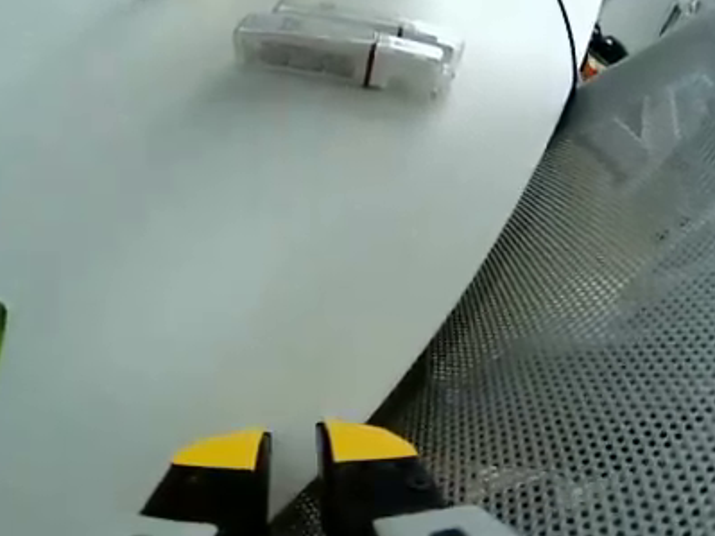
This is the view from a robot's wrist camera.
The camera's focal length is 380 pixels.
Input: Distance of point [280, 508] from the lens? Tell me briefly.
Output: About 4.6 inches.
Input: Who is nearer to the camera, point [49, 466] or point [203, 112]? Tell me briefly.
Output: The closer one is point [49, 466].
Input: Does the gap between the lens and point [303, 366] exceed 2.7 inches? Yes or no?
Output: Yes.
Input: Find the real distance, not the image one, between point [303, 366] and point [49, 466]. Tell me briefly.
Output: It's about 4.7 inches.
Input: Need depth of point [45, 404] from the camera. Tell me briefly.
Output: It's roughly 4.4 inches from the lens.
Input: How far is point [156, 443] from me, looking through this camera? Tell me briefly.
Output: 4.6 inches.
